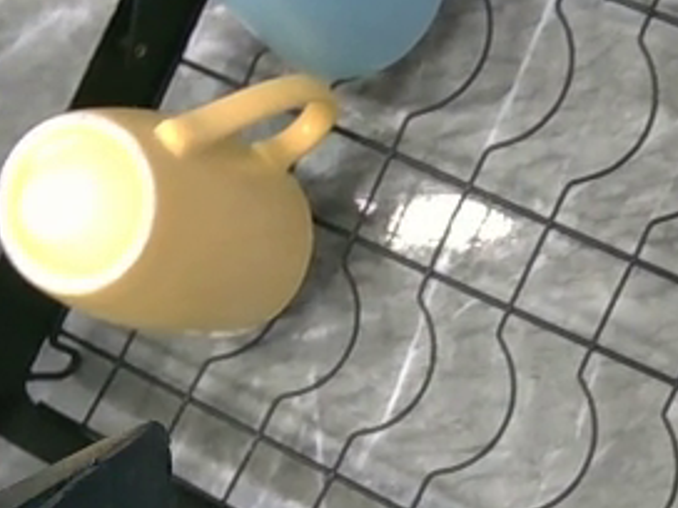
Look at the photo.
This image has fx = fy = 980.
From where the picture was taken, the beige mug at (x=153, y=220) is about 29.9 centimetres away.
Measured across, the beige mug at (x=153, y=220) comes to 7.7 centimetres.
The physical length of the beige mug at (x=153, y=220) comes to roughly 11.2 centimetres.
